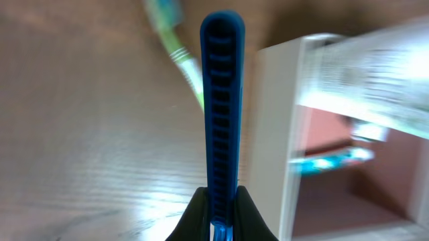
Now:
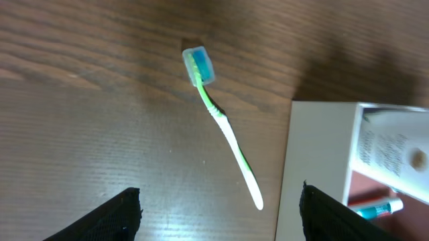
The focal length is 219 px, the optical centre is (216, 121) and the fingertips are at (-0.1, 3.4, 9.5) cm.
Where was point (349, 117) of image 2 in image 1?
[295, 54]
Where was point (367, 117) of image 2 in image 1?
[315, 50]
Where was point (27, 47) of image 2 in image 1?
out of view
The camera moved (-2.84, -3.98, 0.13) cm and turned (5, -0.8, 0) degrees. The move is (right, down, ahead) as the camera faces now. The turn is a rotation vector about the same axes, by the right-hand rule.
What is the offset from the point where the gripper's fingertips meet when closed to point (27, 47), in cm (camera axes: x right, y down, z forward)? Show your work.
In image 1: out of view, so can't triangulate
Estimated depth ≈ 18.4 cm
Right of the camera ≈ -16.1 cm
Down from the camera ≈ -6.3 cm
From the fingertips = (right, down, depth) - fingertips = (-16.1, -6.3, 18.4) - (-0.1, 3.4, 9.5) = (-16.0, -9.7, 8.9) cm
Would closing now pinch that exact spot? no
